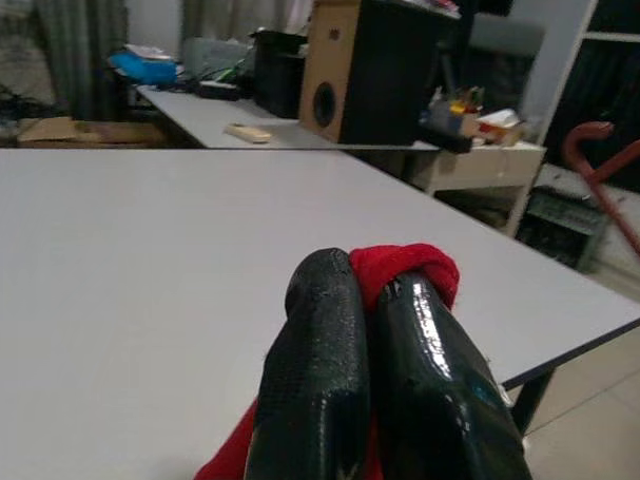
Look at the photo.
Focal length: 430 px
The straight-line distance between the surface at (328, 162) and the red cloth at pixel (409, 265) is 849 millimetres.
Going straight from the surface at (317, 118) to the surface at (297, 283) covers 1097 millimetres.
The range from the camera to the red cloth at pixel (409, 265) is 76 millimetres.
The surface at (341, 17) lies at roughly 999 millimetres from the camera.
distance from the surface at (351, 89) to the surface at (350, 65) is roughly 52 millimetres
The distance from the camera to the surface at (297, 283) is 79 millimetres.
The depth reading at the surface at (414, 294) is 70 millimetres.
